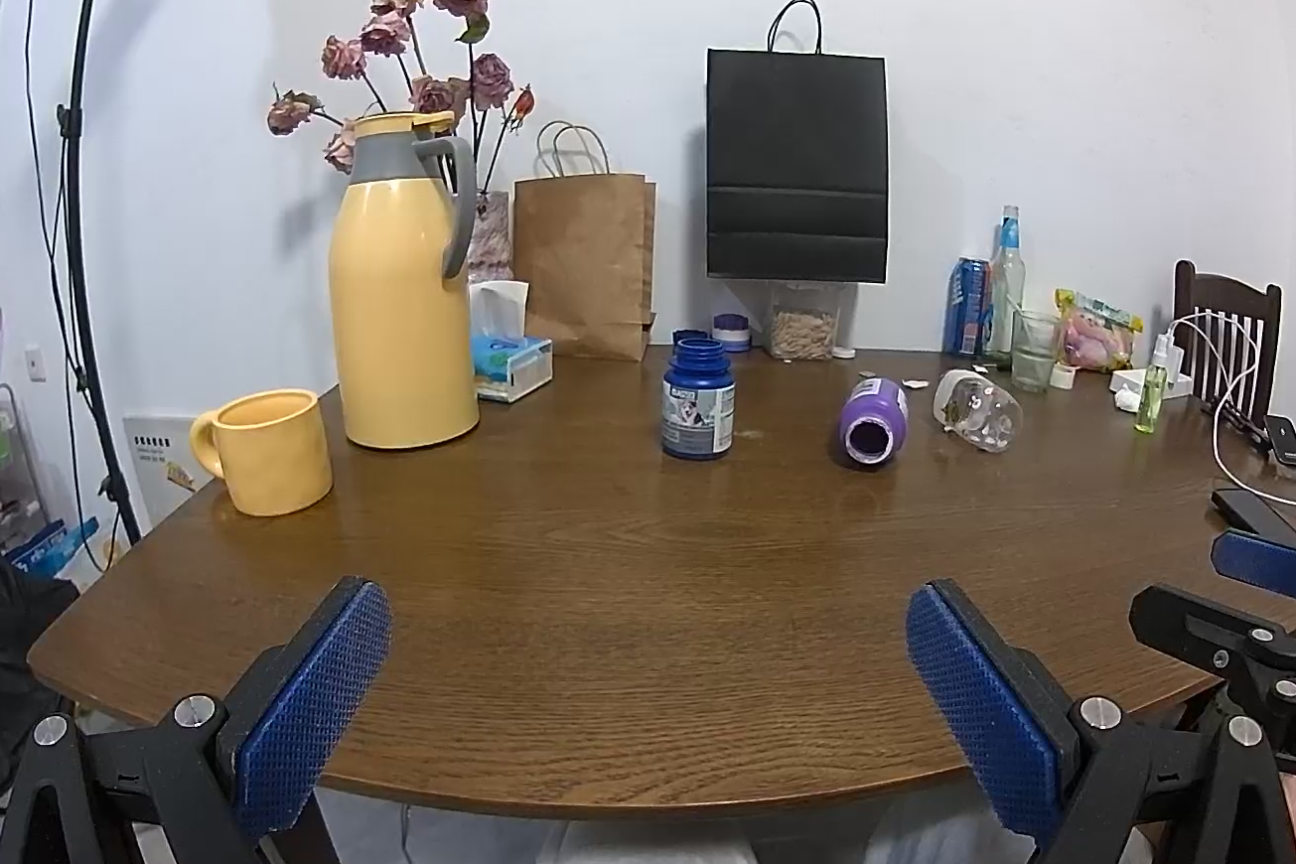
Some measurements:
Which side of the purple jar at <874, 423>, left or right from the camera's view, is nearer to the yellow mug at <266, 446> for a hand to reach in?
left
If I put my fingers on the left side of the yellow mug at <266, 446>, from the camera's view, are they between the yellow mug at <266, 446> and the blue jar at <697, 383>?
no
